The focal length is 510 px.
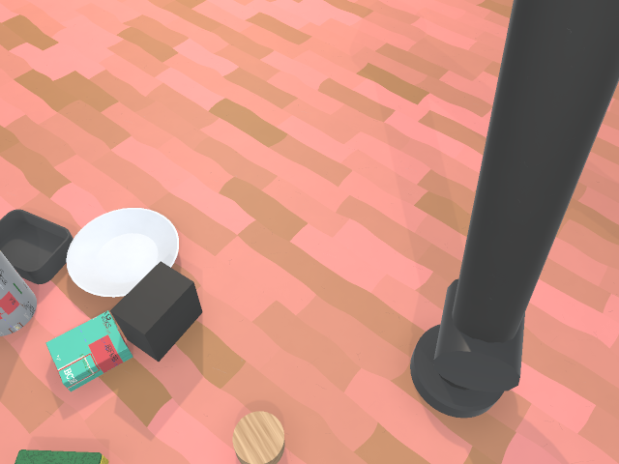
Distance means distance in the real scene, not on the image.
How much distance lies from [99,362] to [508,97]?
1.902ft

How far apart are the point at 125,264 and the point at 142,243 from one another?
45 millimetres

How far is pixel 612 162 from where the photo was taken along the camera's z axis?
37.68 inches

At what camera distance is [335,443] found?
0.64m

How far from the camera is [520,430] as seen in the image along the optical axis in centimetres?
65.4

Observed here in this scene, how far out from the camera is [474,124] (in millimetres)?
1014

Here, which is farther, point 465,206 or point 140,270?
point 465,206

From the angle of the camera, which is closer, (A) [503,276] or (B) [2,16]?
(A) [503,276]

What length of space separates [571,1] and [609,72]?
0.06m

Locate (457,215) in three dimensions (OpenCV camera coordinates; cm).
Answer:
(25.3, -2.9, 87.0)

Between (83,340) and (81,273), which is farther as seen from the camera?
(81,273)

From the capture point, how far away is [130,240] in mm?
815

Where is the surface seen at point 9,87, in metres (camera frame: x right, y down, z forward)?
(-0.615, -0.296, 1.045)

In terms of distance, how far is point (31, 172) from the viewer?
2.964 feet

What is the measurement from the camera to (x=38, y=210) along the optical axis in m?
0.85

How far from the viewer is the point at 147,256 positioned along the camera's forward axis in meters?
0.80

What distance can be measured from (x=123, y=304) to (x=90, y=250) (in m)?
0.18

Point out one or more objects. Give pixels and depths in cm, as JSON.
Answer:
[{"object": "box", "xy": [88, 351], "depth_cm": 67.1}, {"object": "block", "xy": [158, 310], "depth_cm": 65.0}, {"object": "cylinder", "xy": [258, 439], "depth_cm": 60.6}, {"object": "plate", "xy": [121, 250], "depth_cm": 80.2}]
